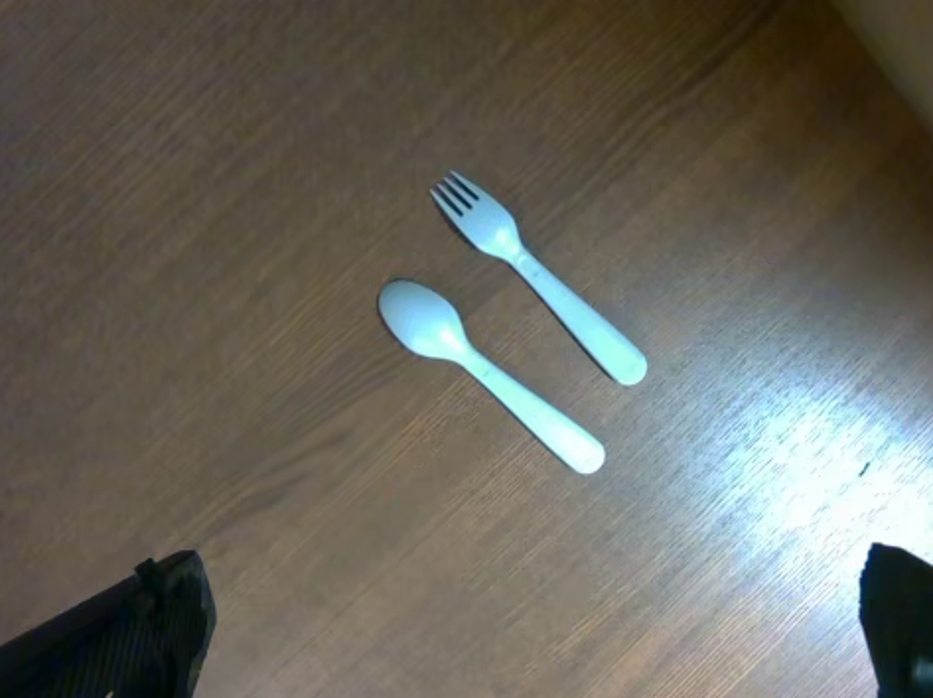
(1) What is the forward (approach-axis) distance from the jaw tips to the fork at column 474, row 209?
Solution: 28.0 cm
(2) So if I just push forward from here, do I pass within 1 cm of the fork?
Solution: No
